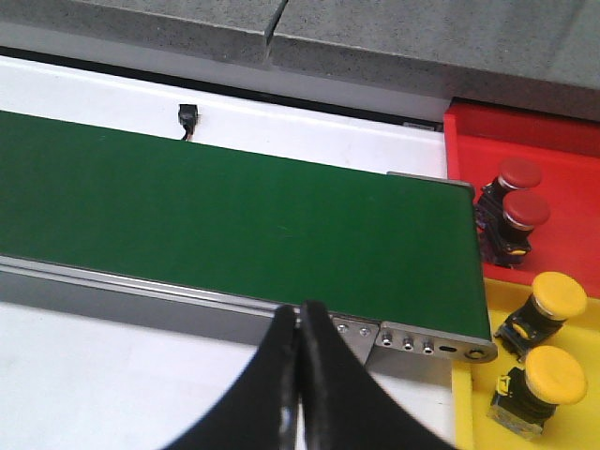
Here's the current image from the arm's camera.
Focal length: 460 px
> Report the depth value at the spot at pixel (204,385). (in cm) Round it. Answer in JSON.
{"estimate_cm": 35}
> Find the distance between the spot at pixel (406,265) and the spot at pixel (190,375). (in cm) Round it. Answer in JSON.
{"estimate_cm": 18}
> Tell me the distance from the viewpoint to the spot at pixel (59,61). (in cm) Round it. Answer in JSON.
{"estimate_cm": 61}
